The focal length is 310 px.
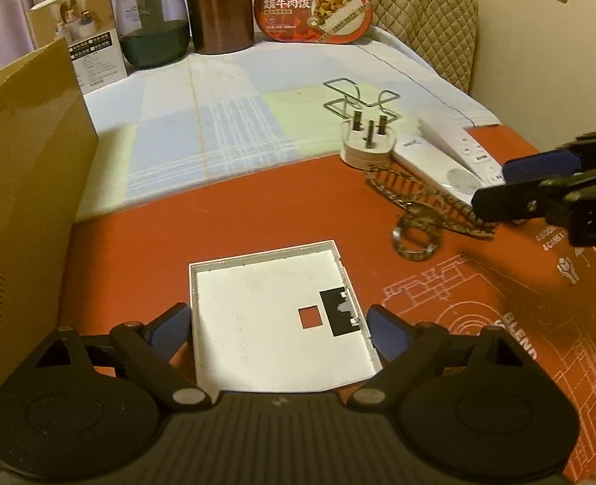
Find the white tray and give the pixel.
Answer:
(275,313)

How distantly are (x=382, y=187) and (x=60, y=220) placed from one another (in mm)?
246

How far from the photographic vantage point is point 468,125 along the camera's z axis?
30.2 centimetres

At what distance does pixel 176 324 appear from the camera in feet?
0.402

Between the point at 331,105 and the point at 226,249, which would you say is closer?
the point at 226,249

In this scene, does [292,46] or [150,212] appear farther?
[292,46]

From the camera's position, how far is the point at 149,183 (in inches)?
9.12

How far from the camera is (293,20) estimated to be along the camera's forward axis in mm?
445

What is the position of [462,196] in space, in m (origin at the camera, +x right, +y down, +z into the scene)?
(0.124, -0.033, 0.207)

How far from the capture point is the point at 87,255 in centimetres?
18.6

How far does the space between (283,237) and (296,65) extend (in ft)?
1.030

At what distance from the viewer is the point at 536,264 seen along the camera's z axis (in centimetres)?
18.4

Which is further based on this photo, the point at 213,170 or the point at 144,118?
the point at 144,118

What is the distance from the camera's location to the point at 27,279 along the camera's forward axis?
0.411 feet

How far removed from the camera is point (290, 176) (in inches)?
9.35

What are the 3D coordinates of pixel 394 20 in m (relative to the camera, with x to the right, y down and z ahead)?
(0.222, -0.486, 0.532)

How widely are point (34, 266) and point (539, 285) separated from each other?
1.108ft

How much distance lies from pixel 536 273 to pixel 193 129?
33.2cm
